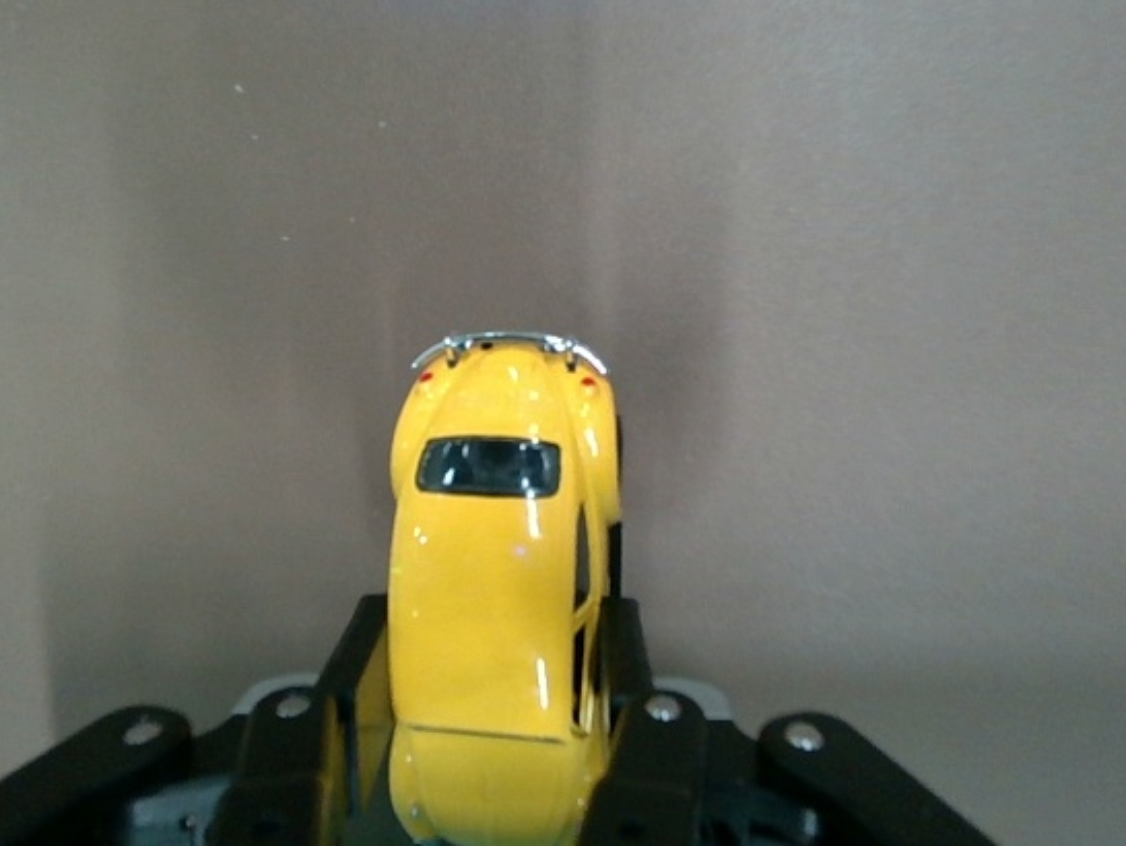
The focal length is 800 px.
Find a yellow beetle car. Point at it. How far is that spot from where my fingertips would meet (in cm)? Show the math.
Where the fingertips would meet: at (502, 644), depth ~ 16.4 cm
Yellow beetle car: at (506, 434), depth ~ 14.5 cm
Forward = object depth - fingertip depth = 14.5 - 16.4 = -1.9 cm
Right of the fingertips ~ 0.2 cm
Down from the fingertips ~ -4.5 cm
Total distance = sqrt(forward**2 + right**2 + down**2) = sqrt((-1.9)**2 + 0.2**2 + (-4.5)**2) = 4.9 cm
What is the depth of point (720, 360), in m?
0.18
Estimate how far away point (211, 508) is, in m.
0.20
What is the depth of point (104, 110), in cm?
19.2
